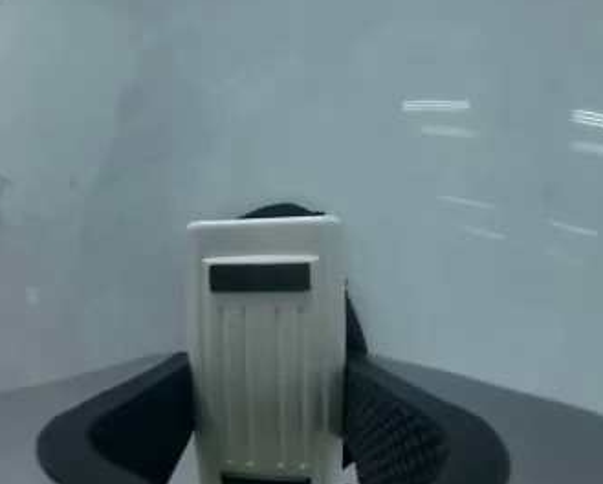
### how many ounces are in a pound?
16 ounces

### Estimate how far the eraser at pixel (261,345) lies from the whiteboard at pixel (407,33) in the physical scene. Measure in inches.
As the crow flies, the whiteboard at pixel (407,33) to the eraser at pixel (261,345) is 5.9 inches.

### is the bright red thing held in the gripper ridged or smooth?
it's ridged, but it's off-white rather than bright red.

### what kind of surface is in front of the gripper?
a shiny whiteboard

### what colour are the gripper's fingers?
the gripper's fingers are black.

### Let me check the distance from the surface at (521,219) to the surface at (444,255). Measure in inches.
From the surface at (521,219) to the surface at (444,255) it is 1.5 inches.

